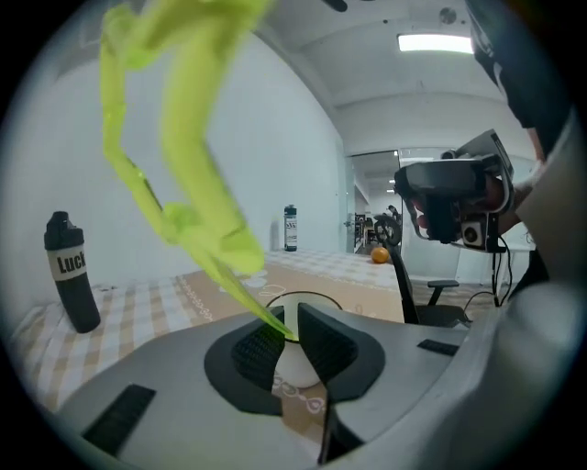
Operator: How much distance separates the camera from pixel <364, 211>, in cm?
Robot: 287.9 centimetres.
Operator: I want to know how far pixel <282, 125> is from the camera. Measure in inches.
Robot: 32.7 inches.
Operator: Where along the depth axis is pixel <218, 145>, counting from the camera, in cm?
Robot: 49.2 centimetres.
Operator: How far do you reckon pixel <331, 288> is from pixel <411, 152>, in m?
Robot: 3.111 metres.
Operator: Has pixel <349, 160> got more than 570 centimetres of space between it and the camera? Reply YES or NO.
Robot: NO.
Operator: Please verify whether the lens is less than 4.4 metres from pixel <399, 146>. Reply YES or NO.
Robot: YES.
